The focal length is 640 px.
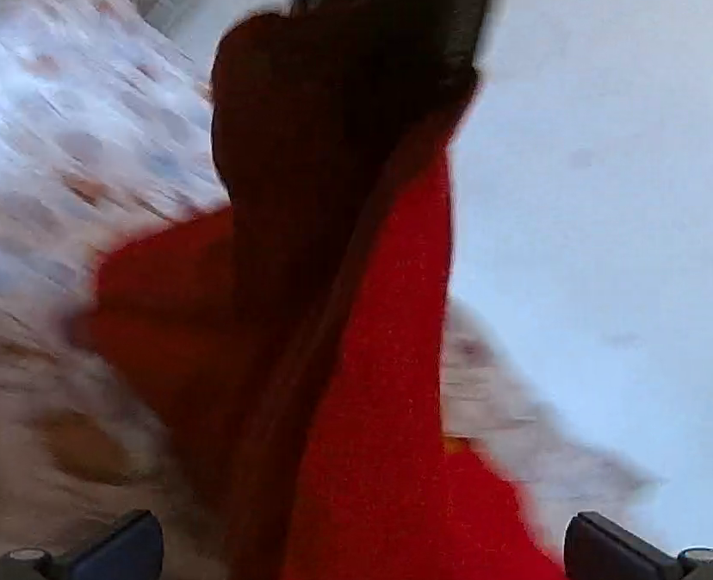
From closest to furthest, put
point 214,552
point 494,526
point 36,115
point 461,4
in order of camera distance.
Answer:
point 461,4 < point 214,552 < point 494,526 < point 36,115

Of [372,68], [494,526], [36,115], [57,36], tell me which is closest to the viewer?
[372,68]

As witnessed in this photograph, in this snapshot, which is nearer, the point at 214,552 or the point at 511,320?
the point at 214,552

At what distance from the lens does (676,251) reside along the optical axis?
150.8 centimetres

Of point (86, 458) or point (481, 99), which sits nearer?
point (86, 458)

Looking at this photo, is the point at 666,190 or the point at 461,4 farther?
the point at 666,190

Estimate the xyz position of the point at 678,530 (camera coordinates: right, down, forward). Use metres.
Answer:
(0.840, 0.603, 1.422)

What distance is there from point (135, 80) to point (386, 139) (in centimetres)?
77.0

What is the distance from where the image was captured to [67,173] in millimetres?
580

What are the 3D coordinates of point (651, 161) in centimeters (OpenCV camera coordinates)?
(77.5, -35.7, 154.8)

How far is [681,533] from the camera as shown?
4.654 ft

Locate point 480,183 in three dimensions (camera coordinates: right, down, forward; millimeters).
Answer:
(327, -284, 1660)

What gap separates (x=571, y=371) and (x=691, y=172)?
0.630 meters

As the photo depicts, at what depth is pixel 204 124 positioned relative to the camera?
90.1 centimetres

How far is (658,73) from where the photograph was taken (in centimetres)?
156.5

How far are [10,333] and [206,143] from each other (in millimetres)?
607

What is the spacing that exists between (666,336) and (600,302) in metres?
0.197

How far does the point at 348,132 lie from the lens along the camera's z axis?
21.0 centimetres

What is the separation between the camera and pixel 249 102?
0.714 ft

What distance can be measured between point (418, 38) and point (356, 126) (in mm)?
42

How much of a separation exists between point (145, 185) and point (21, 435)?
1.555 ft

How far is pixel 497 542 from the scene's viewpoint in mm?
466

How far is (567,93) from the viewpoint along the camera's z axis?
162.5 centimetres
